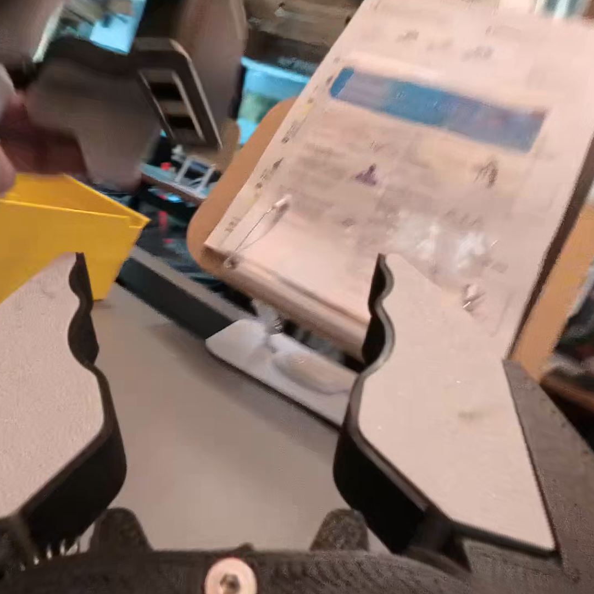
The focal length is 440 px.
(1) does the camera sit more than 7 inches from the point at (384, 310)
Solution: no
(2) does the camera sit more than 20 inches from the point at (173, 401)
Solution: no
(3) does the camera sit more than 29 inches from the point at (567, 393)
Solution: yes
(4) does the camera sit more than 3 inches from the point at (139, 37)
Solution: yes
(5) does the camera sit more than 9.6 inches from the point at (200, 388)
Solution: yes
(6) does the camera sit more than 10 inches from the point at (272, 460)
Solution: yes
